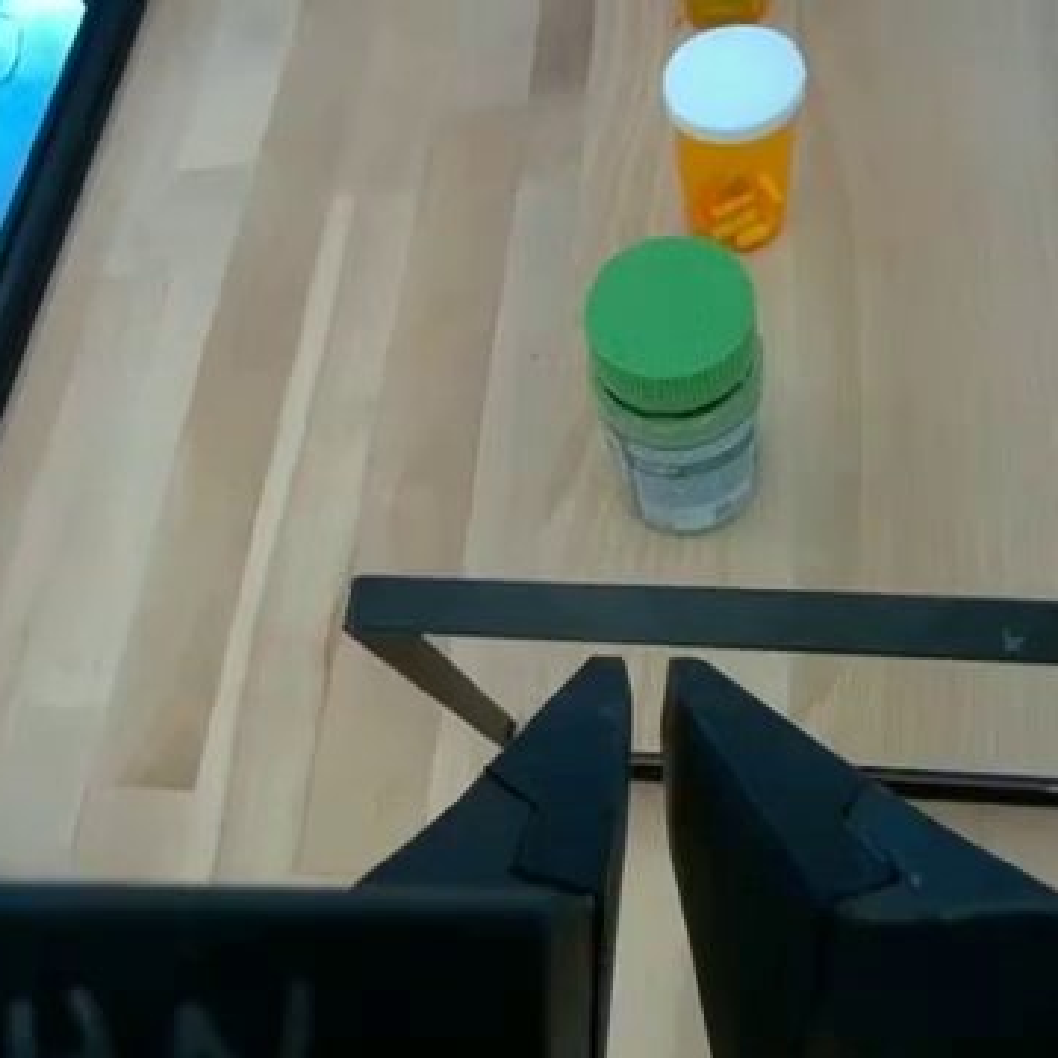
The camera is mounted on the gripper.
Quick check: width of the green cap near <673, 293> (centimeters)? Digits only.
4.2
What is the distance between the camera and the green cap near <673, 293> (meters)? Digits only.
0.244
